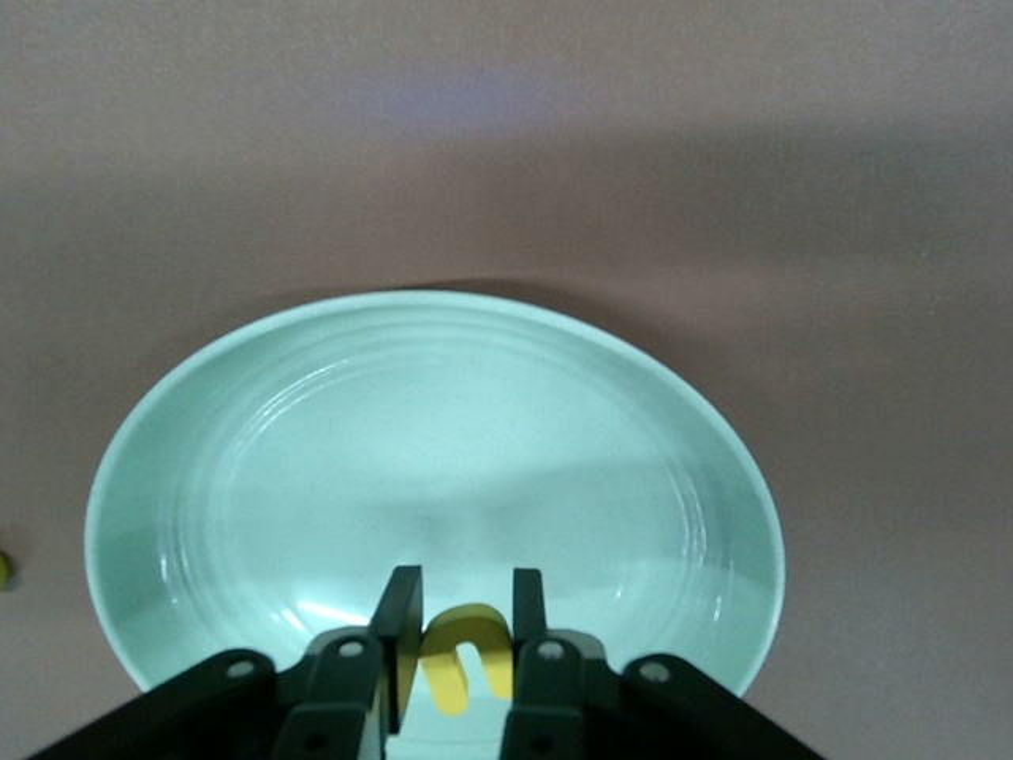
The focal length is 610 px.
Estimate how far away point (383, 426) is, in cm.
17.4
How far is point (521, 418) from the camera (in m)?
0.171
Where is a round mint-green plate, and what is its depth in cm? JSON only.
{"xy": [466, 436], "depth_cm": 17.5}
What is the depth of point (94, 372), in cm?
17.4
